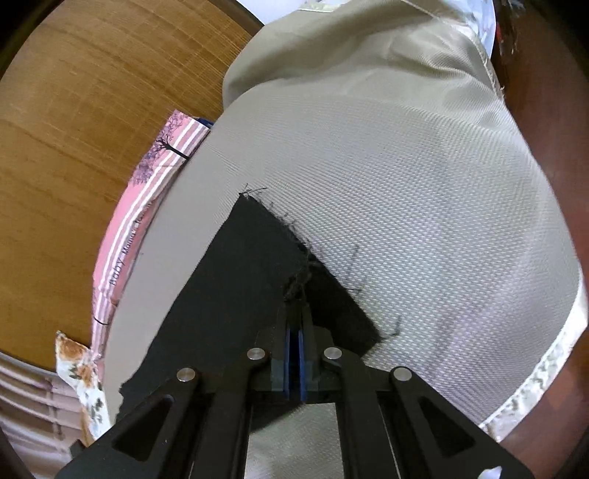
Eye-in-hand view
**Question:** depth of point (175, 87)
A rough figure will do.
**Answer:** 46 cm

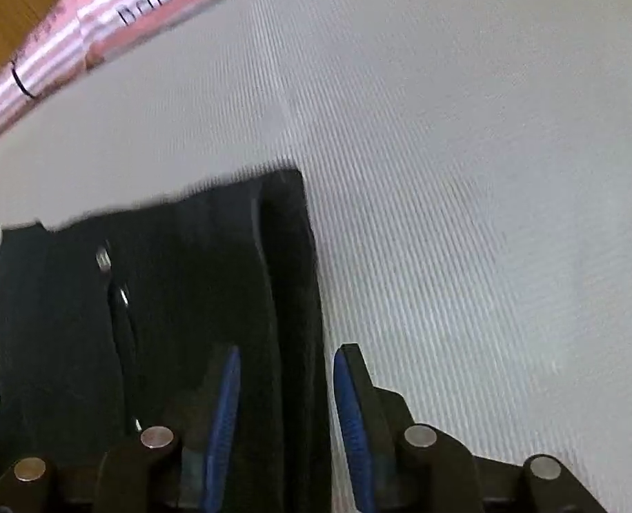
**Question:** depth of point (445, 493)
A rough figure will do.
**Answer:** 6 cm

